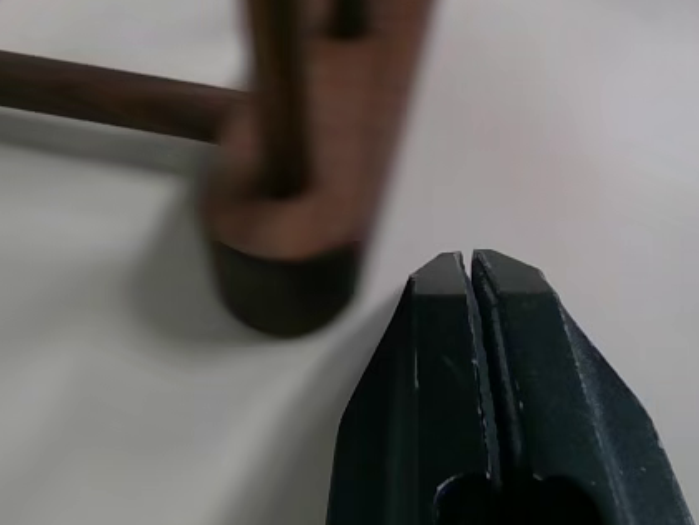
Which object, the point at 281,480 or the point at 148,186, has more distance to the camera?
point at 148,186

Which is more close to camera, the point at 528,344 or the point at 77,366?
point at 528,344

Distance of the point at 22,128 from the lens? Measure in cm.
11.8

